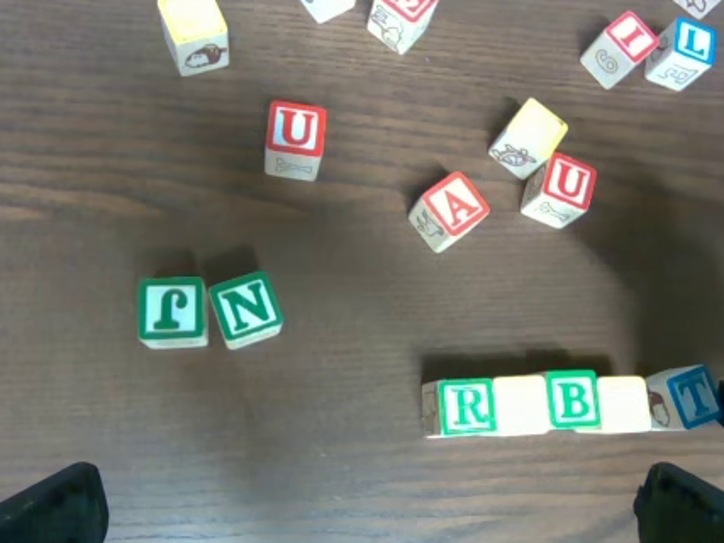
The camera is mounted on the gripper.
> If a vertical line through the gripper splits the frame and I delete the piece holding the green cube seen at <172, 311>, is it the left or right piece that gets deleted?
left
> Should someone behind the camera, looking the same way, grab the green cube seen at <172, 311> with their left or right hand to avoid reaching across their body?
left
